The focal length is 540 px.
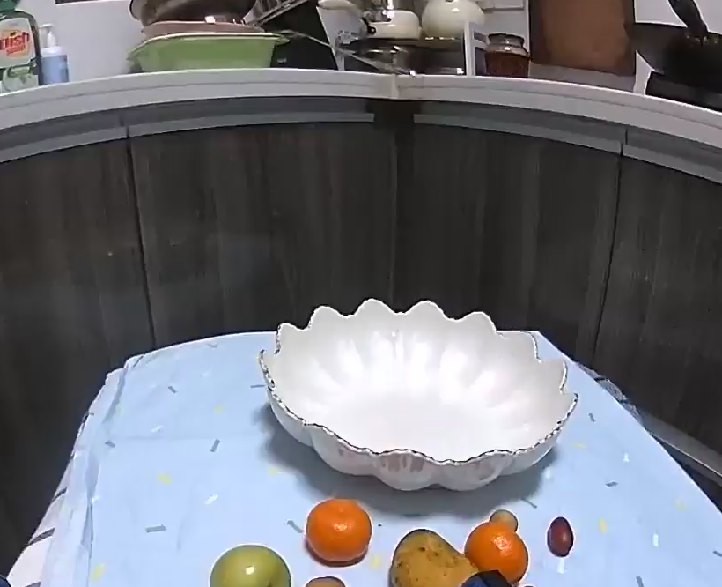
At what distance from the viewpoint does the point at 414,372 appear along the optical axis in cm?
57.6

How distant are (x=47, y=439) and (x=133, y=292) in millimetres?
222

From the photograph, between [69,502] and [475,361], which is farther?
[475,361]

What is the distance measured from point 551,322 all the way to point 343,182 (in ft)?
1.199

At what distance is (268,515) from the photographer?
1.217 feet

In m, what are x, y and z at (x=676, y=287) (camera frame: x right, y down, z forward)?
(0.388, -0.030, 0.584)

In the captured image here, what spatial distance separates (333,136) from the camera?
0.790m

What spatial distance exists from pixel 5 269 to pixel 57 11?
2.399ft

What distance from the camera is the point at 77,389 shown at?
602 mm

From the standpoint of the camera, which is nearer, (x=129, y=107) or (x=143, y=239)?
(x=129, y=107)

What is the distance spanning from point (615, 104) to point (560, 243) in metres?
0.209

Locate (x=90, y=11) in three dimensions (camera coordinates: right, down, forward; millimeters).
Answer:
(-517, -641, 948)

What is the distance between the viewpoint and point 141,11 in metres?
0.926

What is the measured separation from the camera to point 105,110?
543mm

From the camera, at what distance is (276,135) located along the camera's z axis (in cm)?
72.1

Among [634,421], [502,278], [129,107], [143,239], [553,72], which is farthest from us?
[553,72]

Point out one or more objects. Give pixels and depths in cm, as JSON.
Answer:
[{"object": "yellow mango", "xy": [428, 576], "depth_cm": 28.9}, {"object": "green apple", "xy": [251, 583], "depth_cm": 26.6}, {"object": "empty white scalloped bowl", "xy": [418, 385], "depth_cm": 56.3}, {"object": "white counter", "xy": [242, 85], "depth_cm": 64.5}]

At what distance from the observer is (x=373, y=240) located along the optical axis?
0.901 meters
